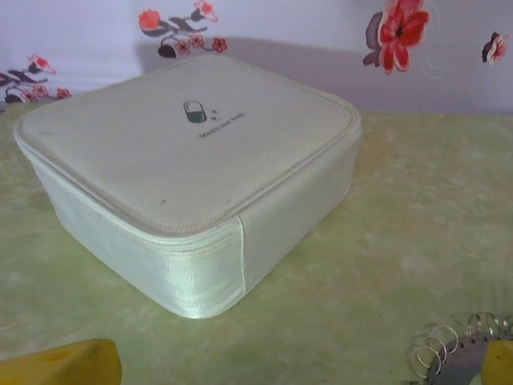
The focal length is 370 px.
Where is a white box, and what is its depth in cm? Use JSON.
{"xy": [189, 172], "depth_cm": 27.1}
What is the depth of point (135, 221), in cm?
23.3
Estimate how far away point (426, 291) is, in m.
0.325
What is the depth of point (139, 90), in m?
0.352
